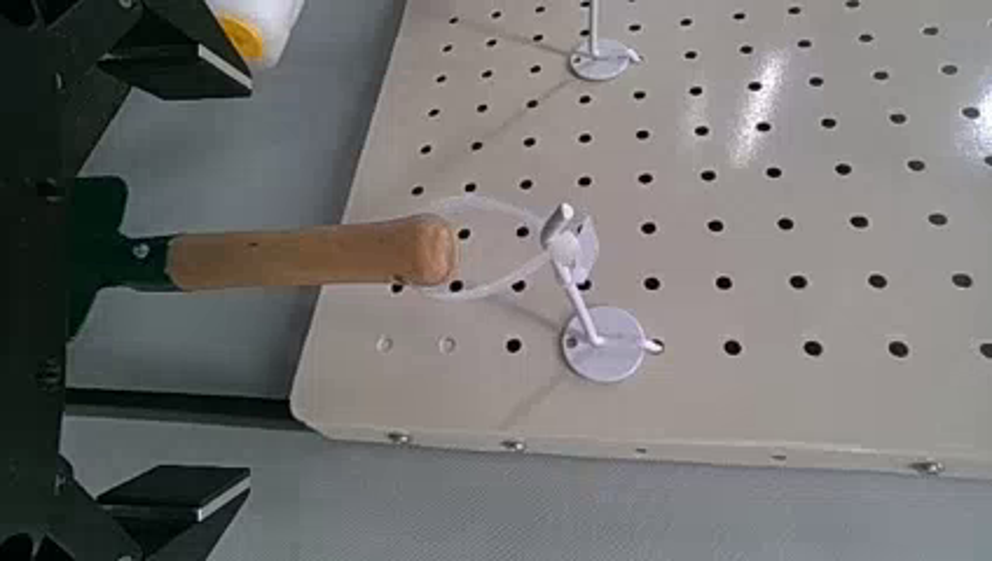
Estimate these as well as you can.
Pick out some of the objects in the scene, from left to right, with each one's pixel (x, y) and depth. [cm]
wooden handle trowel: [415, 248], 13.4 cm
white plastic hook: [597, 59], 28.7 cm
white plastic hook: [604, 344], 20.4 cm
beige pegboard: [794, 199], 22.4 cm

